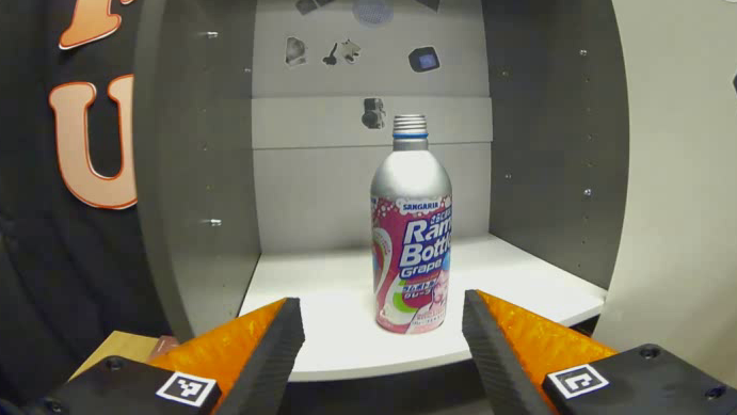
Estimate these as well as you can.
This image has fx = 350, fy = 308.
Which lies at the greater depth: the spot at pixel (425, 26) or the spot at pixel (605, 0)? the spot at pixel (425, 26)
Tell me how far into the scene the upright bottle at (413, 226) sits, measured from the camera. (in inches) around 9.5 inches
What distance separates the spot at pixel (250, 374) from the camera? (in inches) around 3.6 inches
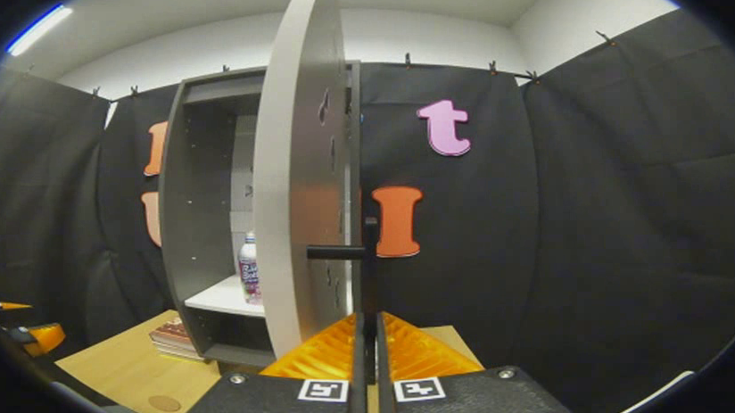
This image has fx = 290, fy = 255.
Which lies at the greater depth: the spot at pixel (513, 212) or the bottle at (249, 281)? the spot at pixel (513, 212)
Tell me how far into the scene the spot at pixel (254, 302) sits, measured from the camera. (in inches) around 22.8 inches
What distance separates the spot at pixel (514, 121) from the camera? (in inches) around 44.5 inches
